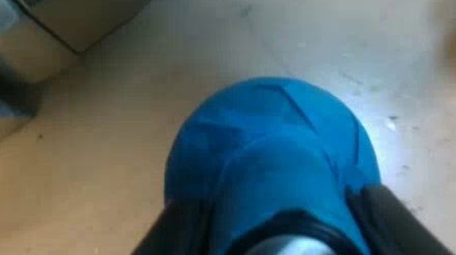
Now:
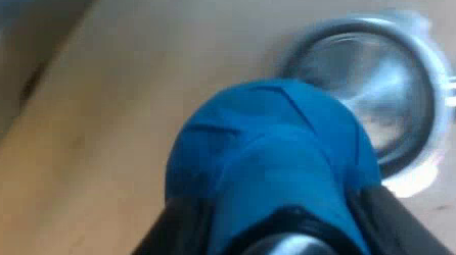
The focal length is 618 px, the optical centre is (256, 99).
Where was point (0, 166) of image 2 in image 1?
[163, 11]
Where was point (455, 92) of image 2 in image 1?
out of view
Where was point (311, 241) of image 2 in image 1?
moved
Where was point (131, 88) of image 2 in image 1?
out of view
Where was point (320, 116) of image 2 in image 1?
moved
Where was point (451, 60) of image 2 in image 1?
out of view
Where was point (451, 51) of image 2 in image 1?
out of view
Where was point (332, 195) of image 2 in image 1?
on the gripper
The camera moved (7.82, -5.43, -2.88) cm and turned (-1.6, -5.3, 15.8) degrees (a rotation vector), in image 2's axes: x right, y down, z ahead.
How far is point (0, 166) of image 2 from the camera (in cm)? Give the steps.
In image 1: (163, 11)
Lens distortion: small
Corrected for the turn = (163, 11) rotated by (1.6, 5.3, -15.8) degrees = (197, 15)
Disparity in x = 197 - 0 = 197 px
Pixels from centre = 197 - 256 = -59 px
Depth = (focal length × move right - pixels from centre × move ahead) / disparity = (618 × 7.82 - (-59) × (-2.88)) / 197 = (4832.76 - 169.92) / 197 = 4662.84 / 197 = 23.7 cm
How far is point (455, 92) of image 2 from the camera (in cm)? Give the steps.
In image 1: out of view, so can't triangulate
Depth ≈ 22.1 cm
